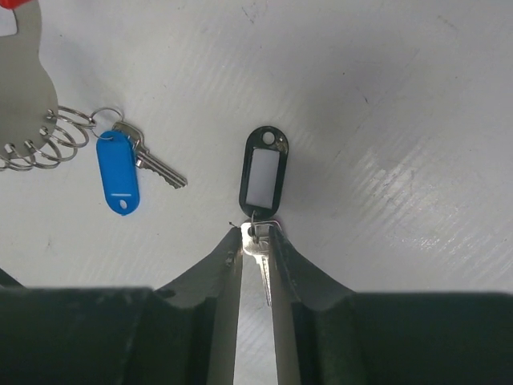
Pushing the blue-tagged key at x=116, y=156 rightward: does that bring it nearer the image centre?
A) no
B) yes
B
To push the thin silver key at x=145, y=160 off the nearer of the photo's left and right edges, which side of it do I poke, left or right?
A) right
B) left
A
